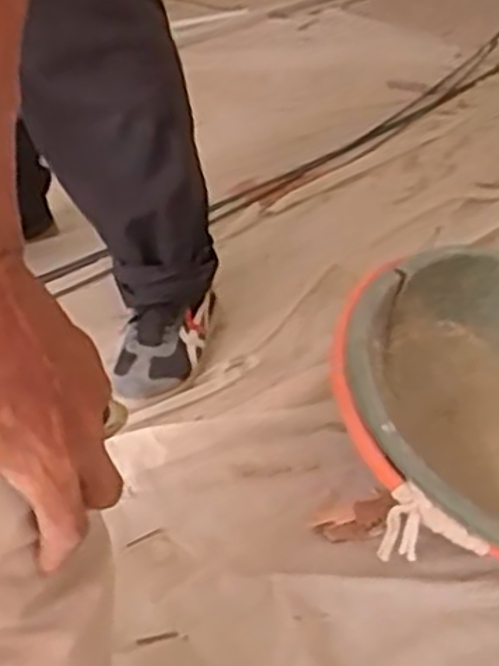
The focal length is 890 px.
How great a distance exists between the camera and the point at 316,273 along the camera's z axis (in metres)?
1.41

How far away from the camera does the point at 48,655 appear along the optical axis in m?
0.45

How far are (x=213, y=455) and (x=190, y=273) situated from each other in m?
0.26

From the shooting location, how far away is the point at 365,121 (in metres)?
2.04

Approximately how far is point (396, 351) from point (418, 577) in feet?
1.04

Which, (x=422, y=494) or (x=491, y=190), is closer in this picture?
(x=422, y=494)

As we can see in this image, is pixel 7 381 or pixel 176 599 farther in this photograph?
pixel 176 599

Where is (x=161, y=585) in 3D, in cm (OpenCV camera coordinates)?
(-8.9, 25.7, 90.3)

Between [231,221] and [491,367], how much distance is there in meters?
0.63

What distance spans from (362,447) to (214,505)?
21.7 centimetres

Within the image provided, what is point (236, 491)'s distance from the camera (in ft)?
3.36

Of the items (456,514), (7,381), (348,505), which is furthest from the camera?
(348,505)

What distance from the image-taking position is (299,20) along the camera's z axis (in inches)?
97.28

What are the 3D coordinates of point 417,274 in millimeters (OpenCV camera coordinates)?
(202, -69, 1060)

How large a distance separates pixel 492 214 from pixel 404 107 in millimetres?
666

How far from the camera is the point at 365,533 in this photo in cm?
92.3

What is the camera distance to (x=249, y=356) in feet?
3.96

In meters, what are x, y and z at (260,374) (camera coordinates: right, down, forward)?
(0.017, 0.056, 1.197)

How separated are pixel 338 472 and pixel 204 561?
192 millimetres

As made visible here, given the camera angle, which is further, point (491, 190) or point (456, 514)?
point (491, 190)

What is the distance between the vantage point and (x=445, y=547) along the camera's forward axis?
34.92 inches

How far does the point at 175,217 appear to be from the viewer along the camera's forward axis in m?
1.17

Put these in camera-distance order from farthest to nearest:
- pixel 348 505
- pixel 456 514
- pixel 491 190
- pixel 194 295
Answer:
pixel 491 190 > pixel 194 295 > pixel 348 505 > pixel 456 514
